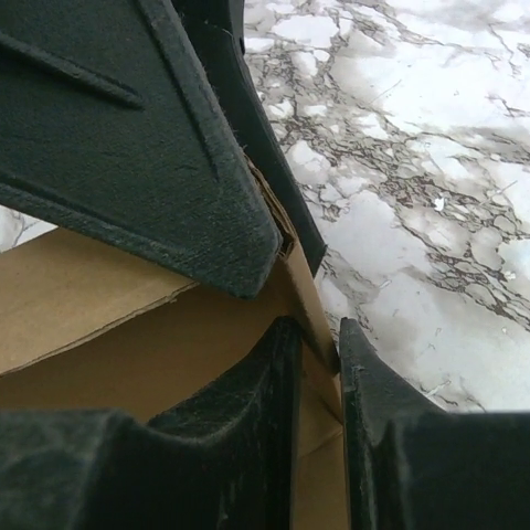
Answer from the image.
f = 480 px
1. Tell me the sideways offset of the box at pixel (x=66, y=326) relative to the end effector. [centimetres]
left: 4.4 cm
